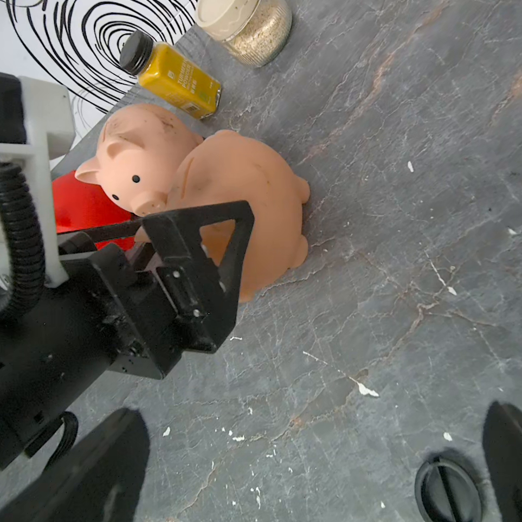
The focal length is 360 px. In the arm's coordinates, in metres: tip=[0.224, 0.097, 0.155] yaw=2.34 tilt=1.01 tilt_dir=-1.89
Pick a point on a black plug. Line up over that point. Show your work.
Black plug: pixel (448, 498)
Spot straight below the gripper: (471, 399)
Error right in the image: about -0.018 m
Error up in the image: about -0.047 m
Image right, in the arm's axes = (cos(yaw), sin(yaw)) = (cos(2.34), sin(2.34)) = (-0.696, 0.718)
Image up, in the arm's axes = (-sin(yaw), cos(yaw)) = (-0.718, -0.696)
Move = error right * image right + error up * image up = -0.018 * (-0.696, 0.718) + (-0.047) * (-0.718, -0.696) = (0.046, 0.020) m
Goal = tip + move = (0.224, 0.097) + (0.046, 0.020) = (0.270, 0.117) m
Length of the move = sqrt(0.046^2 + 0.020^2) = 0.050 m
Lined up before moving (within 0.02 m)? 0.050 >= 0.02, so no
